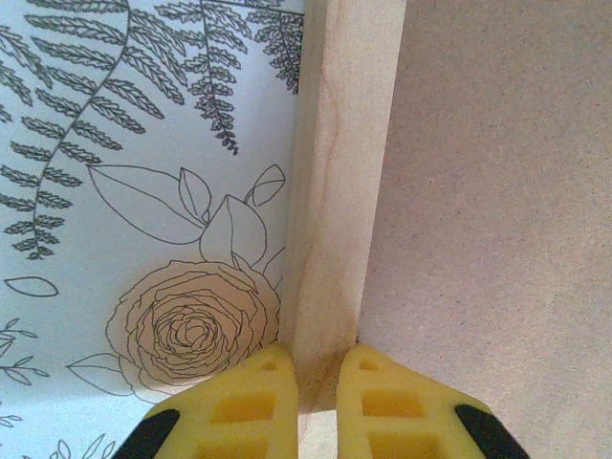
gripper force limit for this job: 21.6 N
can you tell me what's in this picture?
yellow gripper fingers are on either side of a pale wooden strip, with a white surface printed with ferns and a flower on the left and a plain brownish surface on the right.

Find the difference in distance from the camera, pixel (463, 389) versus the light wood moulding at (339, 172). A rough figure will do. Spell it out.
forty millimetres

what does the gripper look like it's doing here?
gripping a strip of wood

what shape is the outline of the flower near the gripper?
roughly round

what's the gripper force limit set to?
21.6 N

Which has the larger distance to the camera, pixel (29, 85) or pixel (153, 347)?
pixel (153, 347)

